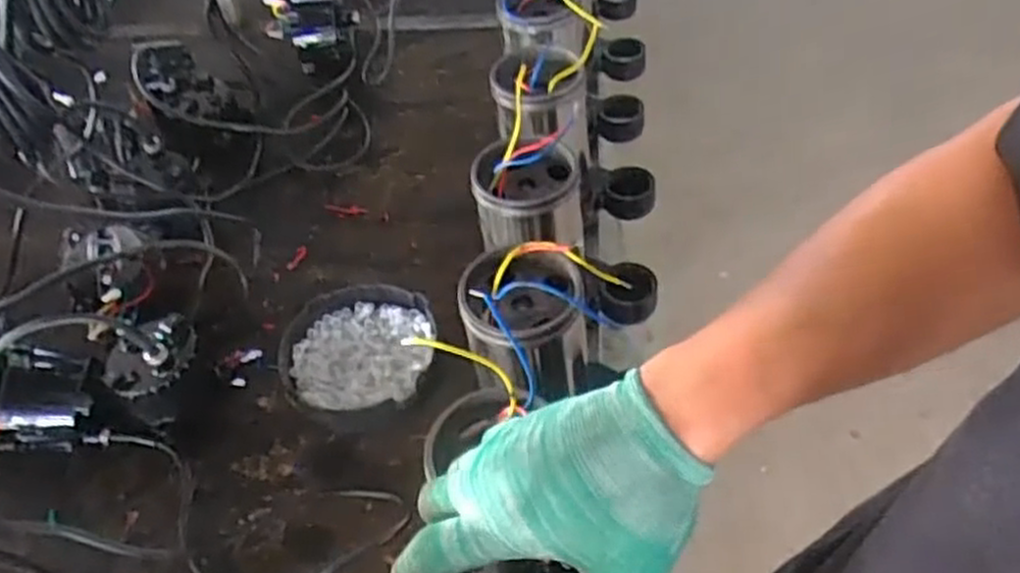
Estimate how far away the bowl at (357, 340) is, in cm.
73.7
